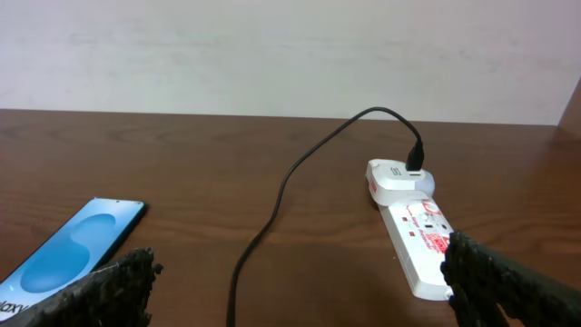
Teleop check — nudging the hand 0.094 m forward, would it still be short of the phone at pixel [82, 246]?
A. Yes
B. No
A
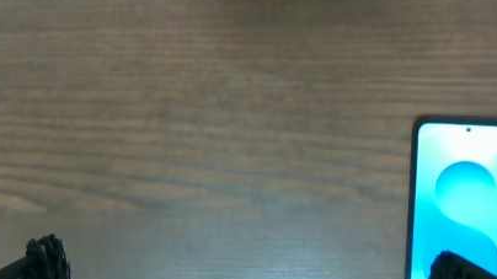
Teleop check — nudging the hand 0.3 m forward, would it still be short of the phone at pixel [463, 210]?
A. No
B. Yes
A
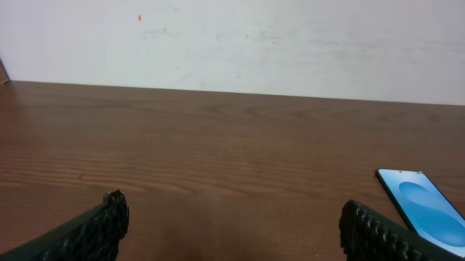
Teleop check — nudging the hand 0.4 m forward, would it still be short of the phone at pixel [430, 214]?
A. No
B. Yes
A
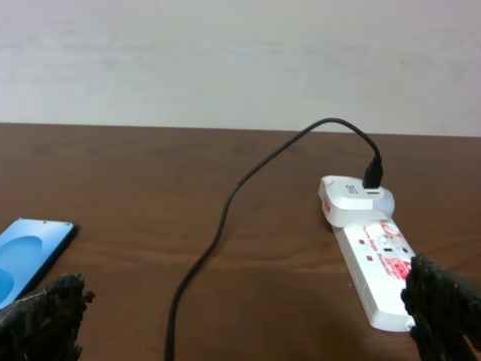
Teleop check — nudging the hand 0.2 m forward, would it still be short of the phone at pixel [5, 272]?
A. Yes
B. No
B
